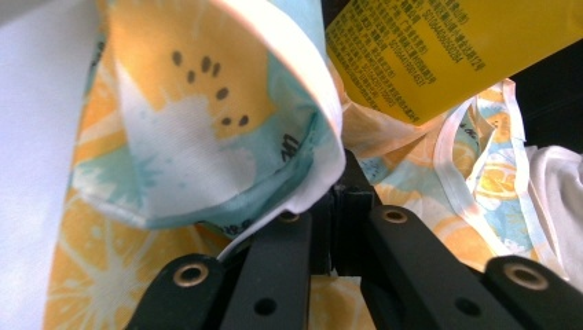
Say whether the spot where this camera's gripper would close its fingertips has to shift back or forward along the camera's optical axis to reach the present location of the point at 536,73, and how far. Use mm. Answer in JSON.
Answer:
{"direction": "forward", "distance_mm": 256}

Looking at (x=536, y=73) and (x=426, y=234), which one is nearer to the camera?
(x=426, y=234)

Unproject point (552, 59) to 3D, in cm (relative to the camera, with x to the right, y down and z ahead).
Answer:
(31.2, -12.4, 35.2)

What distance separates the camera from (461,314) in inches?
1.83

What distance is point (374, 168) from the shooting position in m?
0.113

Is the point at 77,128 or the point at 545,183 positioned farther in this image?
the point at 545,183

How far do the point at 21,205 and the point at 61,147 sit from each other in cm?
1.6

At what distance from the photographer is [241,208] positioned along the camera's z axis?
73 mm

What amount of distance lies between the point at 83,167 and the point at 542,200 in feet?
0.899

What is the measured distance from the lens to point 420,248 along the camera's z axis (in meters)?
0.062

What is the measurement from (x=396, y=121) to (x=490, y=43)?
3.2 cm

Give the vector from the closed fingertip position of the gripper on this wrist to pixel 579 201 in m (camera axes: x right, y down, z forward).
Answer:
(0.192, 0.019, 0.094)

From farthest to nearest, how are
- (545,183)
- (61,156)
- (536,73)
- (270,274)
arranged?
1. (536,73)
2. (545,183)
3. (61,156)
4. (270,274)

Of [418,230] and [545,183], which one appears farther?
[545,183]

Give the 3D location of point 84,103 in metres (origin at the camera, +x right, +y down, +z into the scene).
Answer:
(-0.057, -0.017, 0.082)

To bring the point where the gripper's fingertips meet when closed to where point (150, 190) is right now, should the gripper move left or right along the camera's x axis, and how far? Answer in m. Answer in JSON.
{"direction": "left", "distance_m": 0.042}

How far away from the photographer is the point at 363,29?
0.261 feet

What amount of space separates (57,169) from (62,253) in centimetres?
2.1

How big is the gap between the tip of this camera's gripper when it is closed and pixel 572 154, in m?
0.305

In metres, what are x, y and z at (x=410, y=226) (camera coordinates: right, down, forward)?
(0.028, 0.014, 0.069)

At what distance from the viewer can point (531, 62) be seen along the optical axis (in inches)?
2.45

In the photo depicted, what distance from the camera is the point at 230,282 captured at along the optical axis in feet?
0.199

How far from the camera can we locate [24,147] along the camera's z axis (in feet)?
0.238

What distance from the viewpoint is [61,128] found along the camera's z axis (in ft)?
0.256

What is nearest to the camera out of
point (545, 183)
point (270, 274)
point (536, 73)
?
point (270, 274)

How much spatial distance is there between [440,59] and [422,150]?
7.6cm

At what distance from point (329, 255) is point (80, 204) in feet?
0.200
